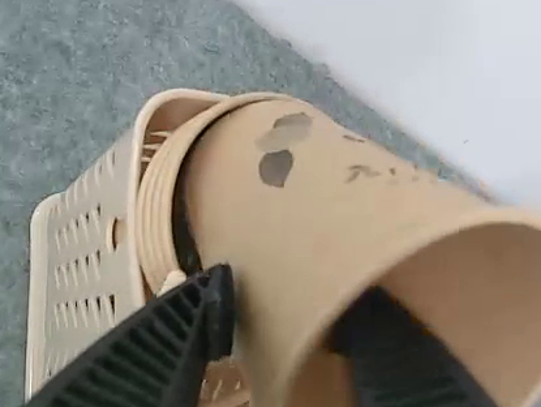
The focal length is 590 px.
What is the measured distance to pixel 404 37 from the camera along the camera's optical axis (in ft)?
1.264

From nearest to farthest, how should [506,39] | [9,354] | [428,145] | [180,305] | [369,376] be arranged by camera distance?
[369,376] < [180,305] < [9,354] < [506,39] < [428,145]

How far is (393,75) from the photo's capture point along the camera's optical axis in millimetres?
421

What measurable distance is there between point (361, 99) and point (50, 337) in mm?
283

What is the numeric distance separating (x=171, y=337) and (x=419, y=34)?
32.6 centimetres

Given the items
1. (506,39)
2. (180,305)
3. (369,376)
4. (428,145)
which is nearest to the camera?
(369,376)

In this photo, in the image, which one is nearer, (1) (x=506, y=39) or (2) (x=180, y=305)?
(2) (x=180, y=305)

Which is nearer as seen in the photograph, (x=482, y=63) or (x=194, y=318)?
(x=194, y=318)

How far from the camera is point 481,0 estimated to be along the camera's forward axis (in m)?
0.341

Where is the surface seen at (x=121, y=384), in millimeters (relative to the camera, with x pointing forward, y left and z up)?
(92, 23, -28)

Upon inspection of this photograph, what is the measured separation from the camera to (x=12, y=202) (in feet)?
0.980

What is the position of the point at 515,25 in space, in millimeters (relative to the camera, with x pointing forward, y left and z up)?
(350, -148, 108)

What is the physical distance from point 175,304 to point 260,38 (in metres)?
0.316

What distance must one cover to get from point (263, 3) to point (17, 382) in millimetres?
271

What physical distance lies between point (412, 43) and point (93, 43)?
0.668 ft

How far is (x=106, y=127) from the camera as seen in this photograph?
33.1 centimetres

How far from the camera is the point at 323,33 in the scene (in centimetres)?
40.2

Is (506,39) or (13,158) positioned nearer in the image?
(13,158)

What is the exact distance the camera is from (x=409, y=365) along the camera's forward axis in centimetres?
9.7

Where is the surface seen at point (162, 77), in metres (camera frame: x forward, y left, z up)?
(0.356, 0.066, 0.076)

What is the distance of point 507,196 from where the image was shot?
1.714 feet

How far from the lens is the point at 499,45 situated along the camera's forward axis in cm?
36.8

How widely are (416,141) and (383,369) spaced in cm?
39.7
